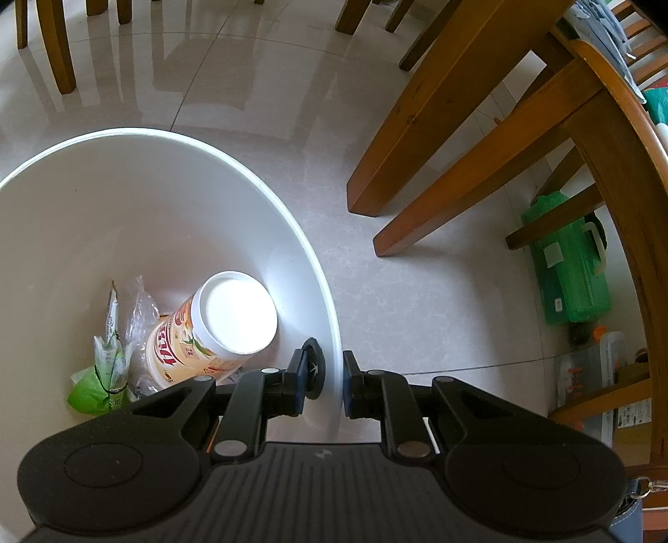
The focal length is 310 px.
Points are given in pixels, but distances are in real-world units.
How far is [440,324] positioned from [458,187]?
0.259 m

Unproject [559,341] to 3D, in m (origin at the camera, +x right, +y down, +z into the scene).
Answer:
(0.590, 0.138, 0.599)

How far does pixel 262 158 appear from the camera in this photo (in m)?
0.482

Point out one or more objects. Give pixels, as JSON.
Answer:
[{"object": "white bin", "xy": [292, 234]}, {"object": "clear crinkled plastic wrapper", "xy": [140, 309]}, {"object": "green packet", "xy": [96, 389]}]

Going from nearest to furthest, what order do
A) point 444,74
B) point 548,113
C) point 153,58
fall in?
point 548,113 < point 444,74 < point 153,58

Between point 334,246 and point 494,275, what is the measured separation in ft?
1.163

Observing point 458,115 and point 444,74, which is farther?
point 458,115

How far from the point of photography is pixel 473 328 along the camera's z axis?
51.1 cm

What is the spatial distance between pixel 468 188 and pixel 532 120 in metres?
0.108

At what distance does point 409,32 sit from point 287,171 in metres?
1.043

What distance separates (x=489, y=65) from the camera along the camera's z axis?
20.9 cm

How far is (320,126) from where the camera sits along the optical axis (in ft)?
1.797

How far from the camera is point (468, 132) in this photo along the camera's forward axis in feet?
2.431

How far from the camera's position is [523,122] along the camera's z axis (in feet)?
0.665

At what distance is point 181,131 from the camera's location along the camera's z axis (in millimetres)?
452

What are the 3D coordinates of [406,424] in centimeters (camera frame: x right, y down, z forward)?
(1.9, 3.2, 6.4)

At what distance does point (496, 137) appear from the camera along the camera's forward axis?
238 mm

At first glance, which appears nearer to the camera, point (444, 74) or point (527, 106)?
point (527, 106)
